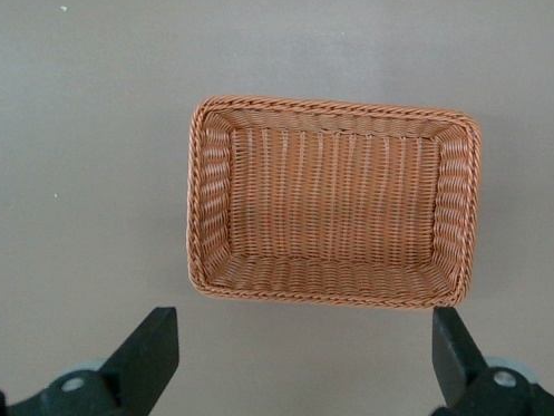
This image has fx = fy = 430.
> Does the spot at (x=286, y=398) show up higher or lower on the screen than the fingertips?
In the photo, the spot at (x=286, y=398) appears lower than the fingertips.
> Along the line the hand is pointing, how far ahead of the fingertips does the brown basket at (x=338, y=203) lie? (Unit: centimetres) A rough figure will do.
About 40 centimeters along the axis.
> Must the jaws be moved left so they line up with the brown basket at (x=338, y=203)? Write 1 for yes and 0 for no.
0
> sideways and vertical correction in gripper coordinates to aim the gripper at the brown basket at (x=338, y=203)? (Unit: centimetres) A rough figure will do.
You'd move 2 centimeters right and 4 centimeters down.
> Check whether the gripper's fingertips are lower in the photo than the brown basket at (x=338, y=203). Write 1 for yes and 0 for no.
1.
